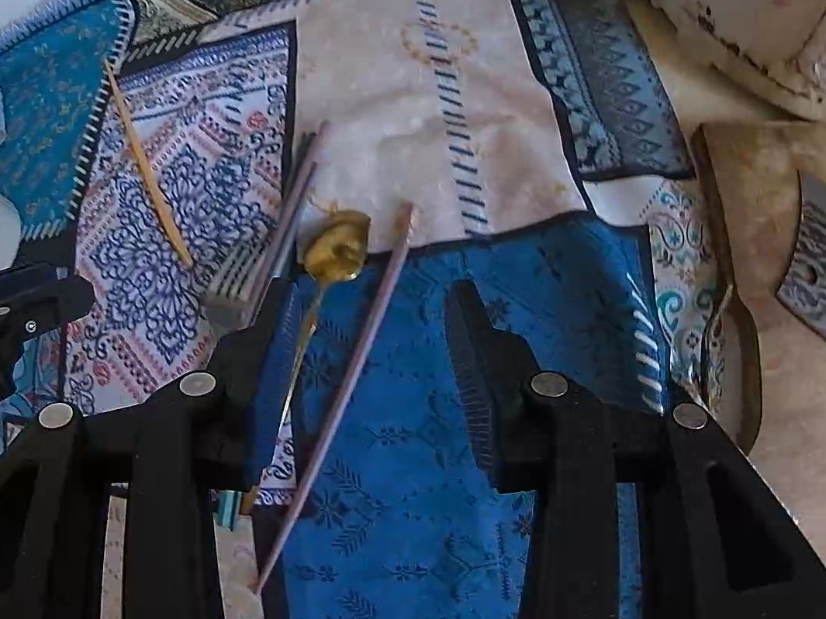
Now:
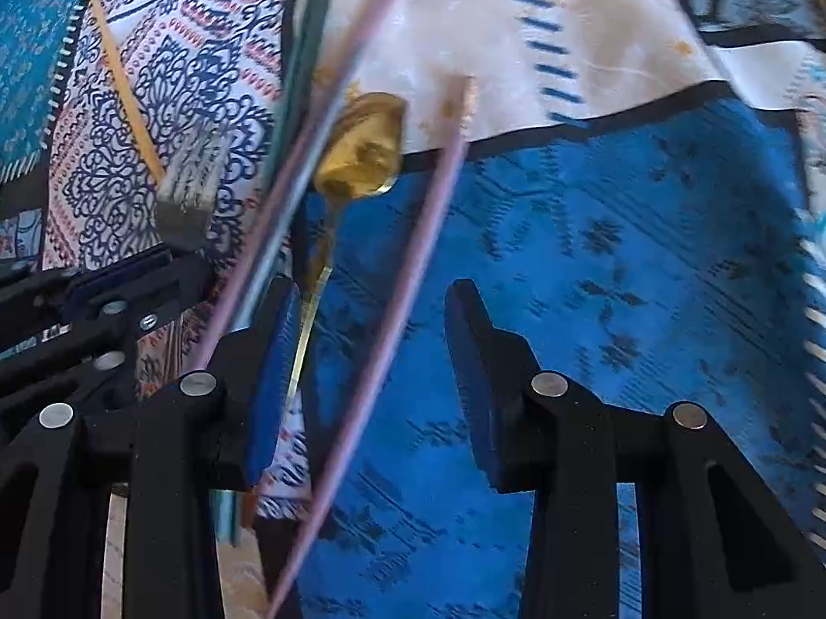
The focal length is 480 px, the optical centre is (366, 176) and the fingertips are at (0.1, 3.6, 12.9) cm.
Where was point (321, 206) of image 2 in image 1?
[311, 285]
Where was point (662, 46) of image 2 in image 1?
[546, 186]
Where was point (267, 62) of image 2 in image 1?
[272, 179]
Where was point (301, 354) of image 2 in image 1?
[293, 382]
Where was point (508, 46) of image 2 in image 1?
[442, 184]
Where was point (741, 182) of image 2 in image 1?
[593, 275]
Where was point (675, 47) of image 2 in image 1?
[555, 187]
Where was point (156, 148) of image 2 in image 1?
[179, 233]
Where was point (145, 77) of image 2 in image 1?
[168, 175]
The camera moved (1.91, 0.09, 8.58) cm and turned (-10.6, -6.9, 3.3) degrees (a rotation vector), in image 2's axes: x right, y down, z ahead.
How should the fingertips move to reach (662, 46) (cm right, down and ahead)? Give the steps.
In image 1: (546, 186)
Lens distortion: too large to triangulate
Estimated depth ≈ 14.2 cm
Right of the camera ≈ 10.5 cm
Down from the camera ≈ -4.6 cm
Offset = (right, down, depth) - fingertips = (10.5, -4.6, 14.2) - (0.1, 3.6, 12.9) = (10.4, -8.2, 1.3) cm
Between the fingers? no
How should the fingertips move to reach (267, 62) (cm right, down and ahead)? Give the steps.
In image 1: (272, 179)
Lens distortion: small
With the camera's turn undone = (272, 179) rotated by (10.6, 6.9, -3.3) degrees = (328, 94)
Disparity in x = 328 - 267 = 61 px
Pixels from centre = 328 - 366 = -38 px
Depth = (focal length · move right - pixels from centre · move ahead) / disparity = (480 · 1.91 - (-38) · 8.58) / 61 = (916.8 - (-326.04)) / 61 = 1242.84 / 61 = 20.4 cm
Right of the camera ≈ -4.3 cm
Down from the camera ≈ -5.0 cm
Offset = (right, down, depth) - fingertips = (-4.3, -5.0, 20.4) - (0.1, 3.6, 12.9) = (-4.4, -8.6, 7.5) cm
Between the fingers? no
